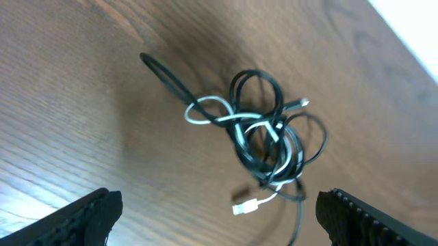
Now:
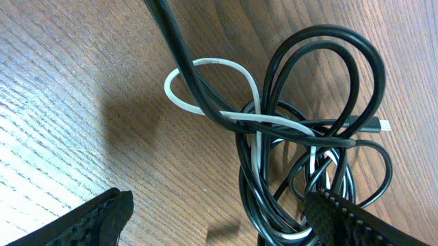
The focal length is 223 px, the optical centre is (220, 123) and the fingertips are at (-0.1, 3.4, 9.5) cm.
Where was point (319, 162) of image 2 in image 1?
[276, 133]
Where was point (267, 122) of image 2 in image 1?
[238, 118]
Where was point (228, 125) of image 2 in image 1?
[220, 124]
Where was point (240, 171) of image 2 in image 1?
[234, 148]
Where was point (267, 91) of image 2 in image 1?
[231, 103]
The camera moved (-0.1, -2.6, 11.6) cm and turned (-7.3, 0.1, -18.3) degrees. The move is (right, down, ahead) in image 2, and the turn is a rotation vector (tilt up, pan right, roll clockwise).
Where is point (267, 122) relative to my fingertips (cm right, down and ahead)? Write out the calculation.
Match in image 1: (238, 118)
Lens distortion: small
Without the rotation = (238, 118) rotated by (7.3, -0.1, 18.3) degrees = (243, 96)
Parallax in y = 96 − 122 = -26 px
Pixels from centre = 96 − 123 = -27 px
Depth = (focal length × move down − pixels from centre × move ahead) / parallax = (223 × (-2.6) − (-27) × 11.6) / (-26) = (-579.8 − (-313.2)) / (-26) = -266.6 / (-26) = 10.3 cm
Right of the camera = (x − centre x) × depth / focal length = (267 − 220) × 10.3 / 223 = 2.2 cm
Down from the camera = (y − centre y) × depth / focal length = (122 − 123) × 10.3 / 223 = 0.0 cm
Offset = (right, down, depth) − fingertips = (2.2, 0.0, 10.3) − (-0.1, 3.4, 9.5) = (2.3, -3.4, 0.8) cm
Between the fingers? no
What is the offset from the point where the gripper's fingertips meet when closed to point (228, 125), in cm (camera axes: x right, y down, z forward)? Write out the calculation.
Match in image 1: (220, 124)
Lens distortion: small
Without the rotation = (220, 124) rotated by (7.3, -0.1, 18.3) degrees = (224, 96)
Parallax in y = 96 − 125 = -29 px
Pixels from centre = 96 − 123 = -27 px
Depth = (focal length × move down − pixels from centre × move ahead) / parallax = (223 × (-2.6) − (-27) × 11.6) / (-29) = (-579.8 − (-313.2)) / (-29) = -266.6 / (-29) = 9.2 cm
Right of the camera = (x − centre x) × depth / focal length = (228 − 220) × 9.2 / 223 = 0.3 cm
Down from the camera = (y − centre y) × depth / focal length = (125 − 123) × 9.2 / 223 = 0.1 cm
Offset = (right, down, depth) − fingertips = (0.3, 0.1, 9.2) − (-0.1, 3.4, 9.5) = (0.4, -3.3, -0.3) cm
Between the fingers? no
